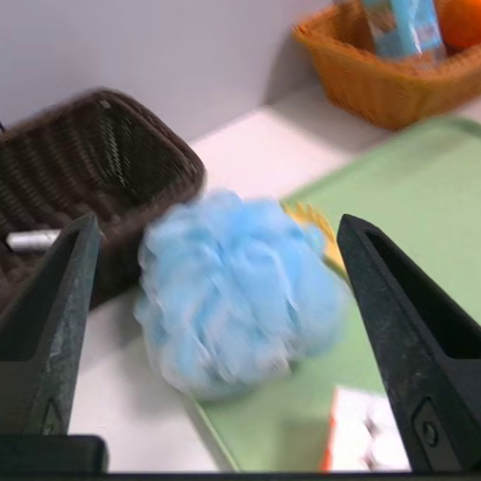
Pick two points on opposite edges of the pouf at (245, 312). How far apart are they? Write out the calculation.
Actual size: about 11.9 cm
Endpoints: (206, 192), (269, 382)
Size in the image = sqrt((269 - 206)^2 + (382 - 192)^2) = 200 px
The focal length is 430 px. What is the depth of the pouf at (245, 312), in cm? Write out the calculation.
Distance from the camera = focal length * actual size / size in the image = 430 * 11.9 / 200 = 25.6 cm
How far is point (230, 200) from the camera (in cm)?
26.9
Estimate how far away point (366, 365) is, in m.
0.29
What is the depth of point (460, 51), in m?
0.49
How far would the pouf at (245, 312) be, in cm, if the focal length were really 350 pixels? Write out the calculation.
Distance from the camera = focal length * actual size / size in the image = 350 * 11.9 / 200 = 20.8 cm
